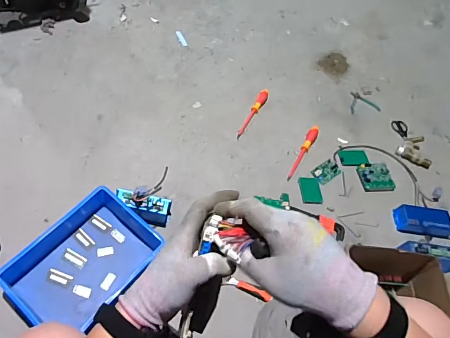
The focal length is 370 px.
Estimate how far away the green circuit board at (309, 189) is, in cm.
126.2
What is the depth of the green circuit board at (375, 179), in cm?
130.2
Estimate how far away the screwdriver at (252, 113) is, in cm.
140.5
